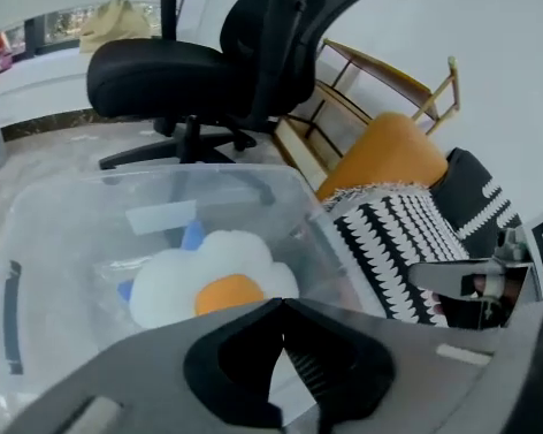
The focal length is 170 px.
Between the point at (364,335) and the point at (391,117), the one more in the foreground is the point at (364,335).
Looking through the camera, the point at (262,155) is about 100.6 cm away.
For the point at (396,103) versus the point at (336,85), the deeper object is the point at (336,85).
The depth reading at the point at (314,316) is 7.9 cm.
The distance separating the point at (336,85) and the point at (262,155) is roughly 68.0 cm.
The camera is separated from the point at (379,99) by 75.8 cm.
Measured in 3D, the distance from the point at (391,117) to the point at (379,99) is 72.8 cm.
